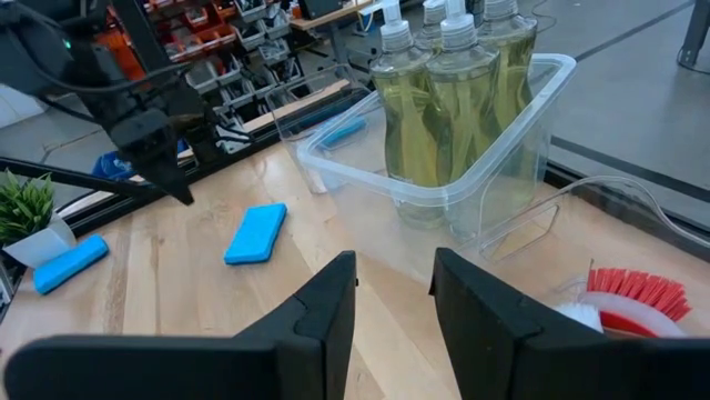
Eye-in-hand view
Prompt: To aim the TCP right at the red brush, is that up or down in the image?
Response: down

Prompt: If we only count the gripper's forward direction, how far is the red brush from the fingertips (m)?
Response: 0.127 meters

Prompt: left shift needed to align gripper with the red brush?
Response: nope

